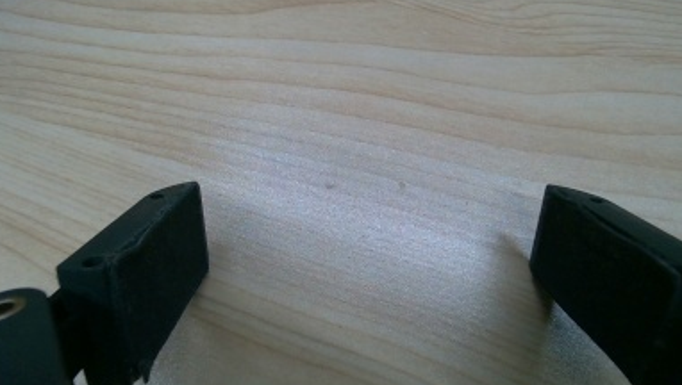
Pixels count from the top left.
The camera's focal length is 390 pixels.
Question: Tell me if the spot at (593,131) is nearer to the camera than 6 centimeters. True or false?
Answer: false

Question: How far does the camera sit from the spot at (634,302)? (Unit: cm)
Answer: approx. 6.4 centimeters

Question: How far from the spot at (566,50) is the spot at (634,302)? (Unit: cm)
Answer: approx. 10.1 centimeters

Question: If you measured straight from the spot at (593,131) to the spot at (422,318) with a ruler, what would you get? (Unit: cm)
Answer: approx. 8.0 centimeters

